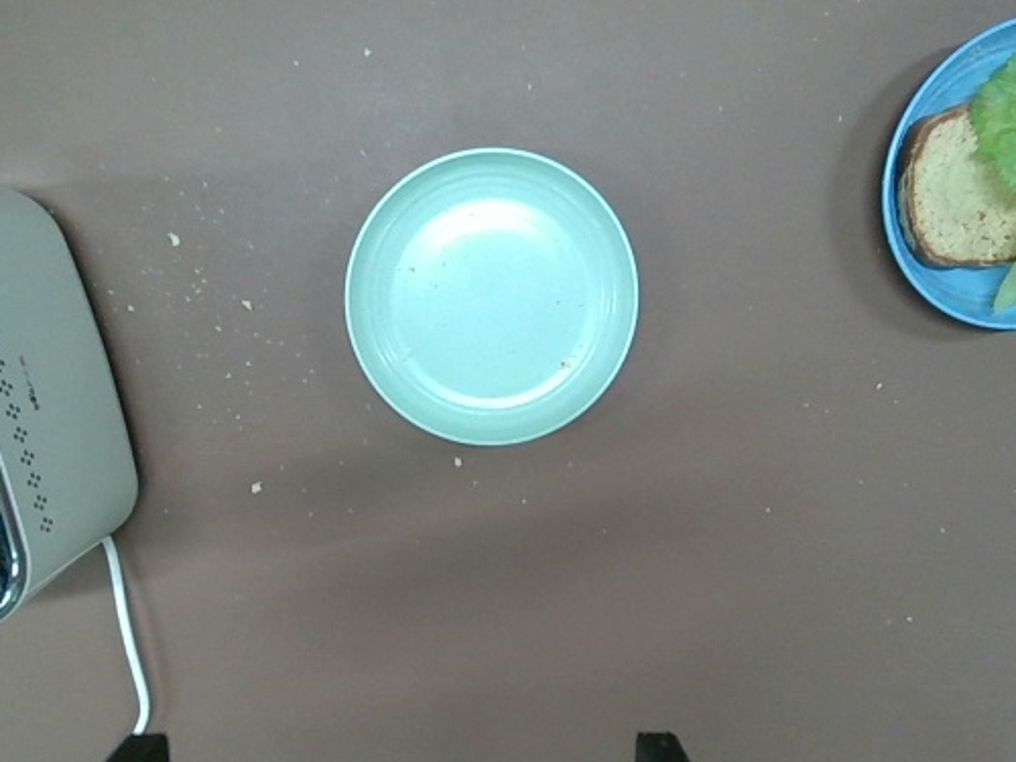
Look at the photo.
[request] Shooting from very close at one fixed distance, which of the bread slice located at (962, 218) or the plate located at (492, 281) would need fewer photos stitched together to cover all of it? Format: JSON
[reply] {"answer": "the bread slice"}
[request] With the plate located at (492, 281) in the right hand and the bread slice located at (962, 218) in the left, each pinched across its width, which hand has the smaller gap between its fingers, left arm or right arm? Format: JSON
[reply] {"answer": "left arm"}
